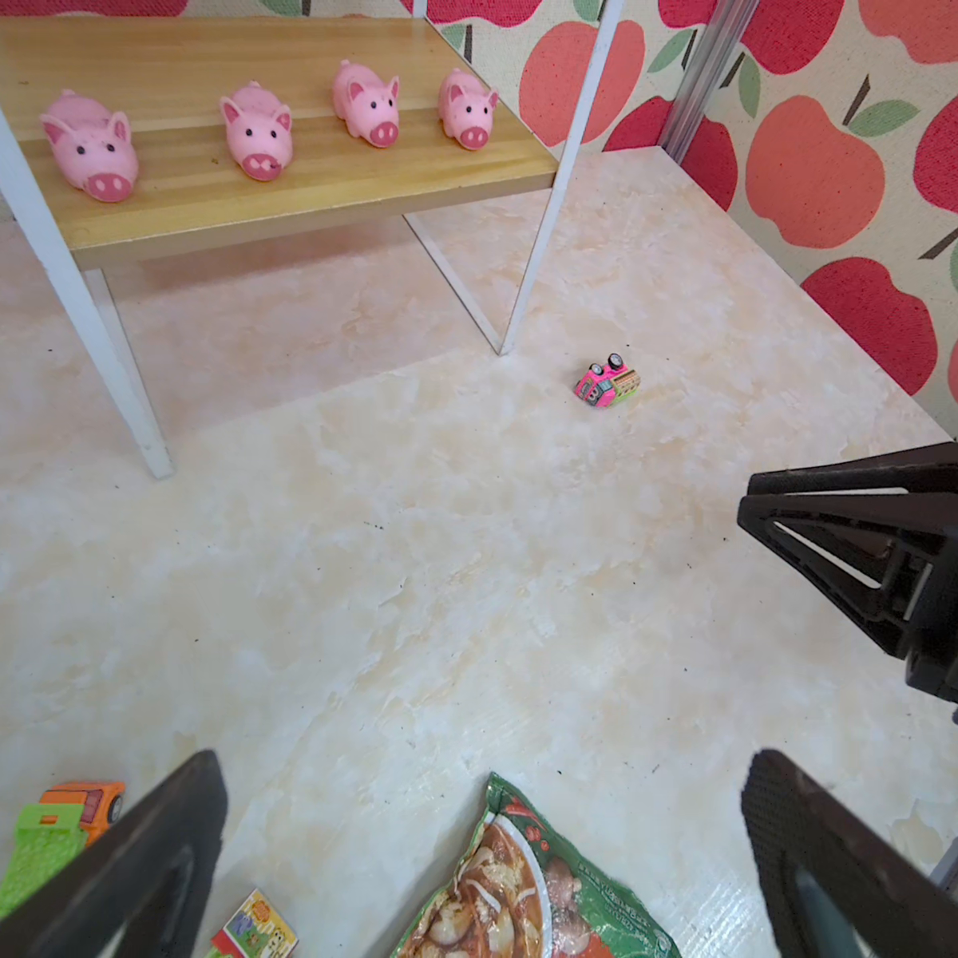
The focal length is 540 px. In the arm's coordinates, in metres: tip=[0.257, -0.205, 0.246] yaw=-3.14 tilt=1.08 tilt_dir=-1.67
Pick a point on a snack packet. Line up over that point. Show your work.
Snack packet: at (528, 903)
Going straight down, the gripper lands at: (397, 836)
Gap right in the image: about 0.067 m
Gap up in the image: about -0.026 m
Image right, in the arm's axes = (cos(yaw), sin(yaw)) = (cos(-3.14), sin(-3.14)) = (-1.000, -0.002)
Image up, in the arm's axes = (-sin(yaw), cos(yaw)) = (0.002, -1.000)
Move = gap right * image right + gap up * image up = 0.067 * (-1.000, -0.002) + (-0.026) * (0.002, -1.000) = (-0.067, 0.026) m
Goal = tip + move = (0.257, -0.205) + (-0.067, 0.026) = (0.190, -0.179) m
Length of the move = sqrt((-0.067)^2 + 0.026^2) = 0.072 m
Already lined up (within 0.02 m)? 0.072 >= 0.02, so no
